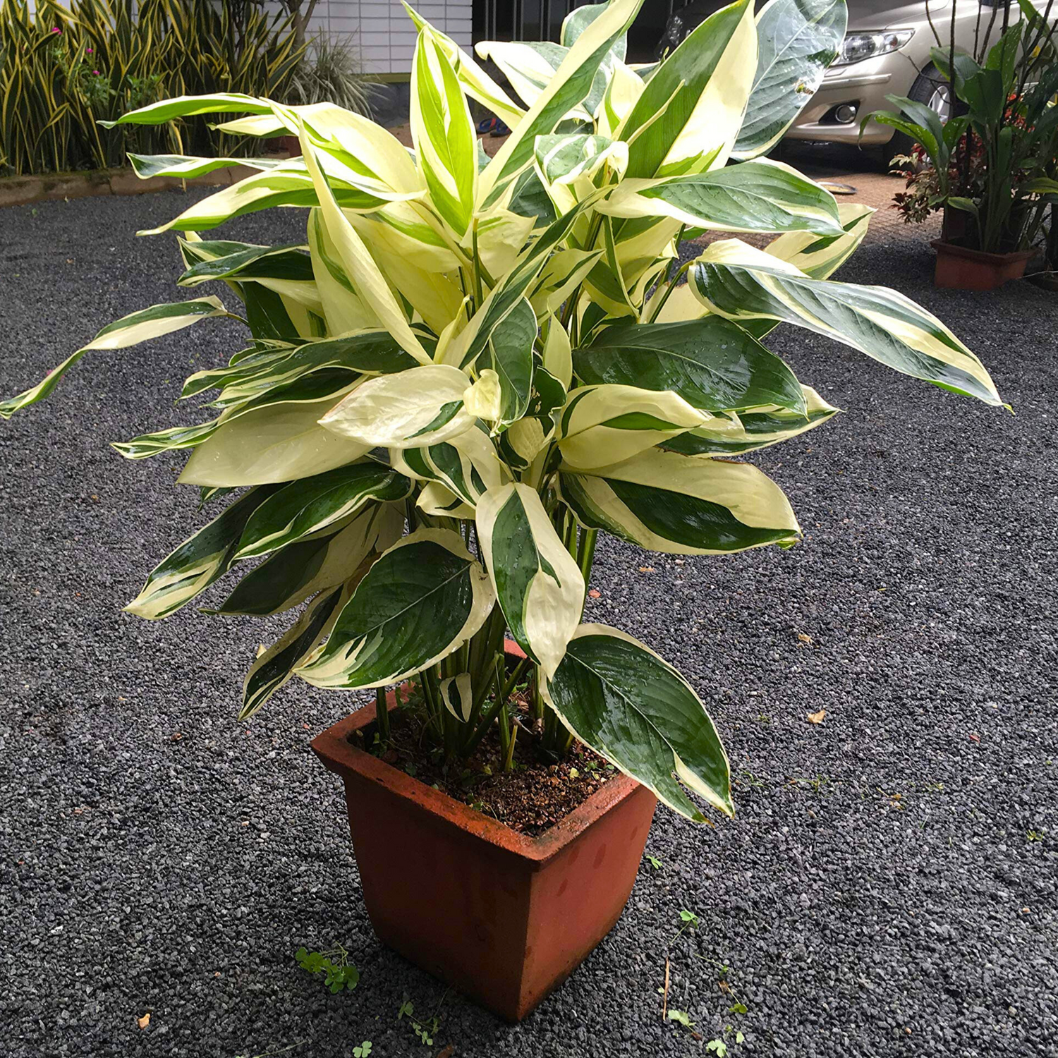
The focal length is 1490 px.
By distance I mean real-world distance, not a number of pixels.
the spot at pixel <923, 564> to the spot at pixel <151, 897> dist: 1.1 meters
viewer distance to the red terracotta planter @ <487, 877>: 1.4 meters
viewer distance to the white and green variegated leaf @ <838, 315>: 1.3 meters
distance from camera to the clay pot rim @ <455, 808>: 1.4 meters
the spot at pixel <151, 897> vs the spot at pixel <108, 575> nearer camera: The spot at pixel <151, 897>
